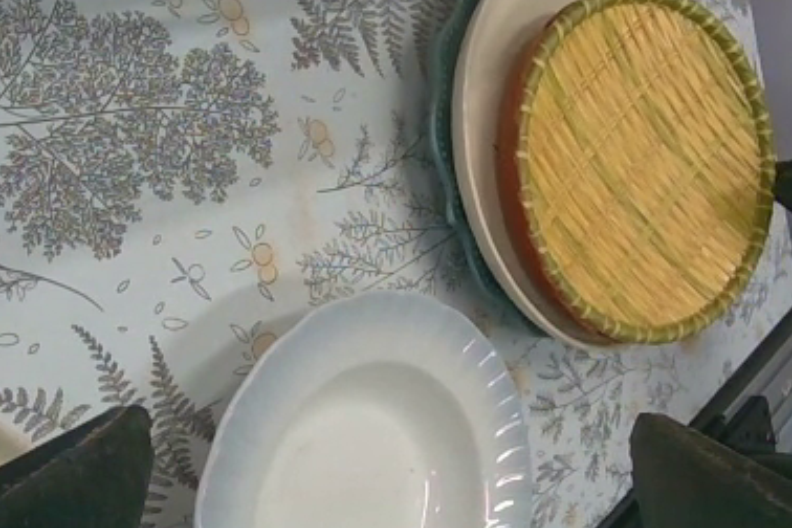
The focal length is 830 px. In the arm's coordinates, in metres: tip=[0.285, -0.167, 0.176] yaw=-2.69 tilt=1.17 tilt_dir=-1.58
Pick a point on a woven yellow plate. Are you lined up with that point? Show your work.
Woven yellow plate: at (638, 164)
Where the gripper would land if it went straight down: (26, 416)
Gap right in the image ≈ 0.284 m
Gap up in the image ≈ 0.131 m
Image right, in the arm's axes = (cos(yaw), sin(yaw)) = (cos(-2.69), sin(-2.69)) = (-0.900, -0.436)
Image up, in the arm's axes = (-sin(yaw), cos(yaw)) = (0.436, -0.900)
Move = gap right × image right + gap up × image up = 0.284 × (-0.900, -0.436) + 0.131 × (0.436, -0.900) = (-0.198, -0.242) m
New position = tip + move = (0.285, -0.167) + (-0.198, -0.242) = (0.087, -0.409) m
Distance to move = √((-0.198)² + (-0.242)²) = 0.313 m
Lined up (within 0.02 m)? 0.313 ≥ 0.02, so no
